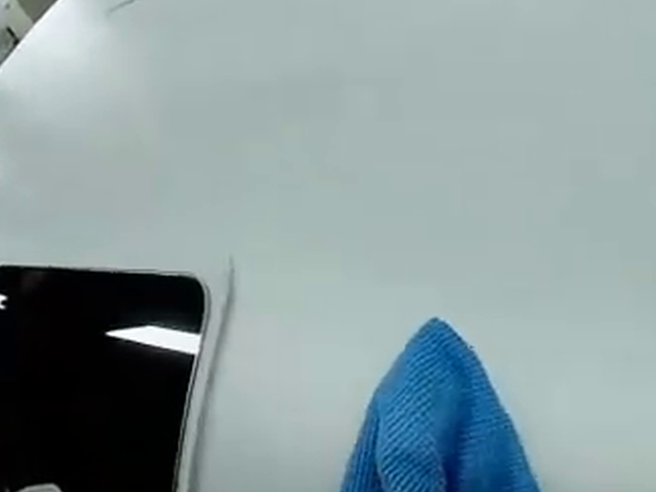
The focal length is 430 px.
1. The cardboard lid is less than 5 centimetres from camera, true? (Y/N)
Can't see any cardboard lid.
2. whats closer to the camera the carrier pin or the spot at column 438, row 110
Not in view.
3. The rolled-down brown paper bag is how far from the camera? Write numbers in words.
Can't see any rolled-down brown paper bag.
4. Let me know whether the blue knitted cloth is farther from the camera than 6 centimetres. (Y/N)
Y.
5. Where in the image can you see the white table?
column 576, row 134
